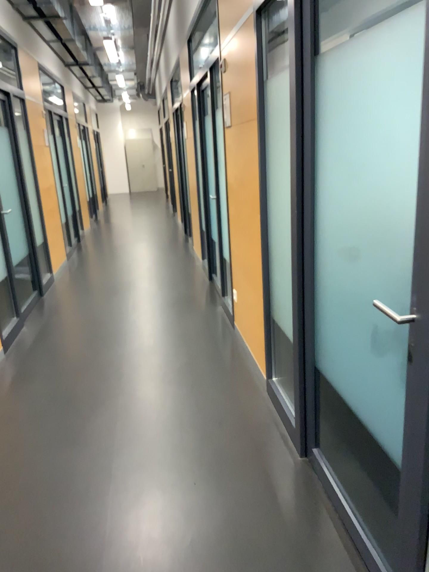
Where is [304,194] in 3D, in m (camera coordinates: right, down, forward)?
(0.36, -0.34, 1.93)

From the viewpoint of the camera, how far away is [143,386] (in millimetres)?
3014

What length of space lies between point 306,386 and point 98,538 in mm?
1099

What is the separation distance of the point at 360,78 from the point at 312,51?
1.57ft

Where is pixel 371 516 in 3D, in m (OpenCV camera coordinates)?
(0.60, 0.90, 1.82)

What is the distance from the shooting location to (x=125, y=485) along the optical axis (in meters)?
2.13

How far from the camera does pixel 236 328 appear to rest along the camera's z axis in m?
3.51

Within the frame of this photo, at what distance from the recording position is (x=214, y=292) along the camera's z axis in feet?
15.0

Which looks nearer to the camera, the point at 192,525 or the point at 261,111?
the point at 192,525

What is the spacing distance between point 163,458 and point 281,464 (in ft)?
1.86

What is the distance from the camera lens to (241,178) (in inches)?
109

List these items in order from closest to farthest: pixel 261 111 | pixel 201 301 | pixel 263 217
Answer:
pixel 261 111, pixel 263 217, pixel 201 301

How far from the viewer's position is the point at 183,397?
2.86 m

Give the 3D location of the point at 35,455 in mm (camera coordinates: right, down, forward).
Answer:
(-887, 878, 2387)

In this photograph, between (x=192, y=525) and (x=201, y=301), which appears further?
(x=201, y=301)

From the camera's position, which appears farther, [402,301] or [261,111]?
[261,111]

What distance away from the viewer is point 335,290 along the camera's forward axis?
1.77 metres

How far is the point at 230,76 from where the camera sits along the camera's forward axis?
3.19 meters

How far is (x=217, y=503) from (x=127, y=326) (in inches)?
87.6

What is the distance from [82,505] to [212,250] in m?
2.79

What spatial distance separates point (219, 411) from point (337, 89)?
180cm

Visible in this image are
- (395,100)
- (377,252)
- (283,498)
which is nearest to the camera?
(395,100)

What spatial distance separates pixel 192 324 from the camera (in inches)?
158
